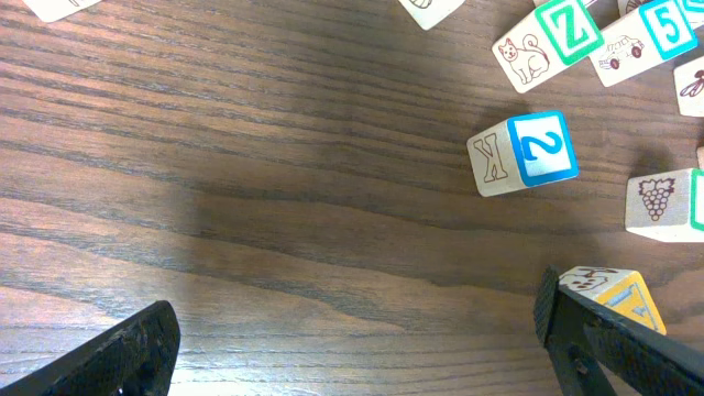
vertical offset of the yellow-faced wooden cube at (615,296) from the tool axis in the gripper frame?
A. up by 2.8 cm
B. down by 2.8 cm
B.
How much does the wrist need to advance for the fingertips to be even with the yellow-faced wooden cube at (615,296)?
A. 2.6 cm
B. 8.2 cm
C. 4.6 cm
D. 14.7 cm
C.
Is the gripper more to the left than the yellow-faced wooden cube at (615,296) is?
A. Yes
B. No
A.
